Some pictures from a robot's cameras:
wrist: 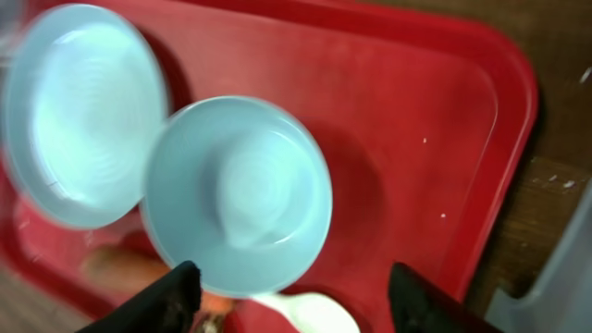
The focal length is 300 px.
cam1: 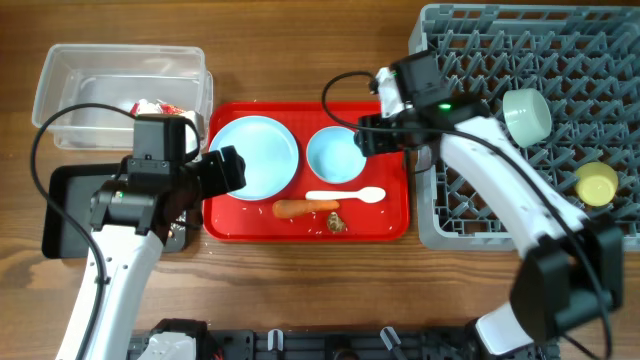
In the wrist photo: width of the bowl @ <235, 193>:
120 millimetres.
